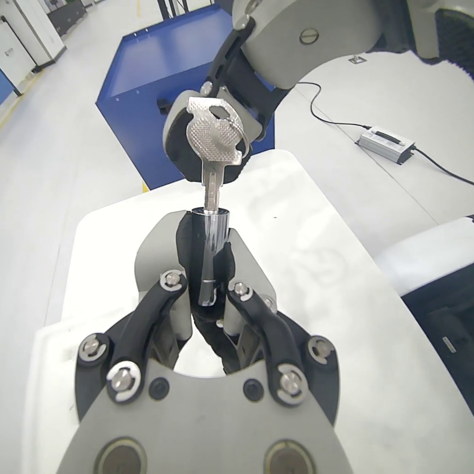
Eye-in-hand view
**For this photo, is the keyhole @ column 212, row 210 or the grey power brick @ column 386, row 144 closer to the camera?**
The keyhole

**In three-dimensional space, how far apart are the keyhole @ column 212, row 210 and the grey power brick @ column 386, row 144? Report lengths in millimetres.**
1551 mm

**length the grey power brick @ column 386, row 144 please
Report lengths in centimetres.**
28.5 cm

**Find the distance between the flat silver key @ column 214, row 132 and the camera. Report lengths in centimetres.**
10.1 cm

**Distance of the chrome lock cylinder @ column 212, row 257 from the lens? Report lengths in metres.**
0.116 m

